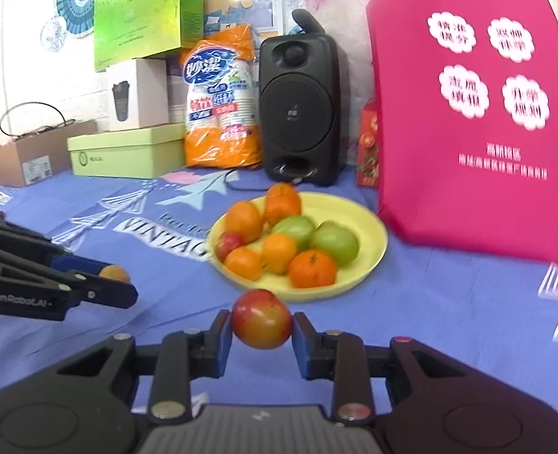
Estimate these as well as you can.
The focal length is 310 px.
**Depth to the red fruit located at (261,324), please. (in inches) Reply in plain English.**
The z-distance from the camera to the red fruit located at (261,324) is 5.0 in.

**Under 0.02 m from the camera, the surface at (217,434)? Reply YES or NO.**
NO.

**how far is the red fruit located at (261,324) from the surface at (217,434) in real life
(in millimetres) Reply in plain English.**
As the crow flies, the surface at (217,434) to the red fruit located at (261,324) is 79 mm.

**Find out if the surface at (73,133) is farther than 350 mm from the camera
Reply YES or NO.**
YES.

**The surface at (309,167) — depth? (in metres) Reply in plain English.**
From the viewpoint of this photo, the surface at (309,167) is 0.479 m away.

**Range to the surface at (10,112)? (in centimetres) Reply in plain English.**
The surface at (10,112) is at a depth of 91.2 cm.

